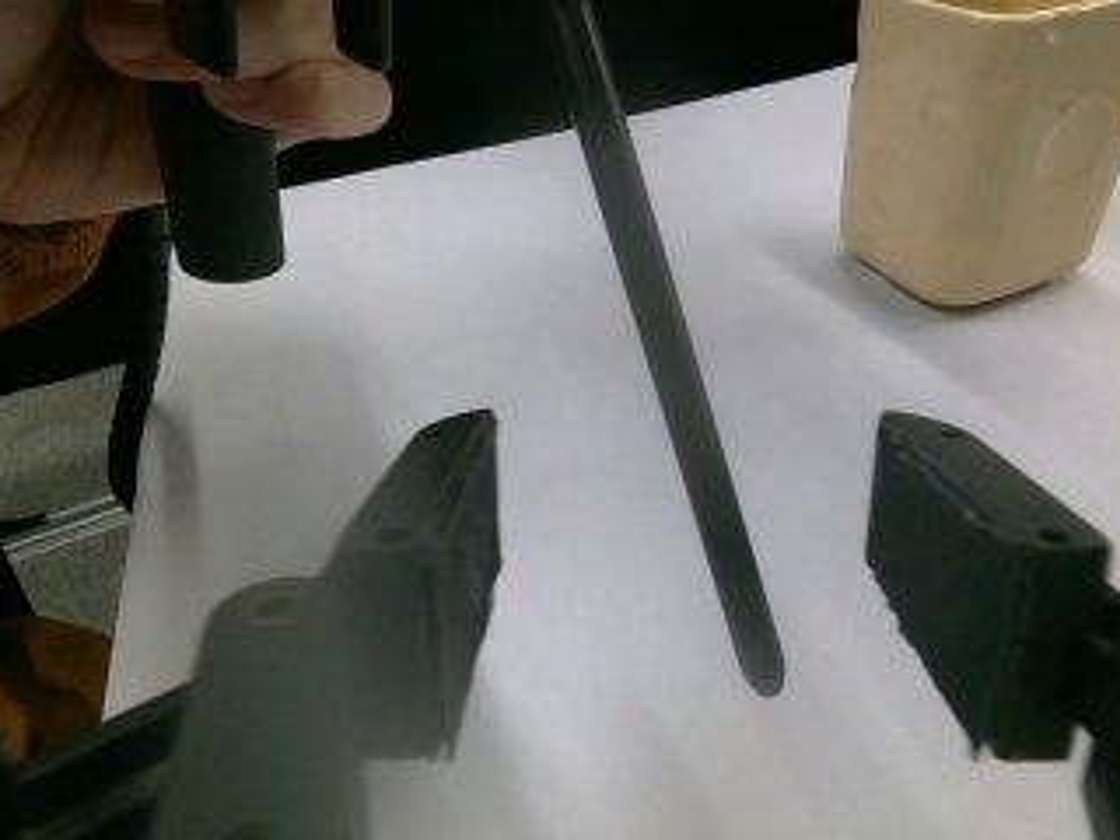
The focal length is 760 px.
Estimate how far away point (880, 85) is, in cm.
28.2
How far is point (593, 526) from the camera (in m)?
0.231
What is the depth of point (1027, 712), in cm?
7.3
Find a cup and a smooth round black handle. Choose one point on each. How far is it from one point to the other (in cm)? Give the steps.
Cup: pixel (999, 92), depth ≈ 24.3 cm
Smooth round black handle: pixel (218, 169), depth ≈ 16.9 cm
Offset in the image plane ≈ 21.8 cm
Depth offset = 24.3 − 16.9 = 7.4 cm
Distance = √(offset in the image plane² + depth offset²) = √(21.8² + 7.4²) = 23.0 cm
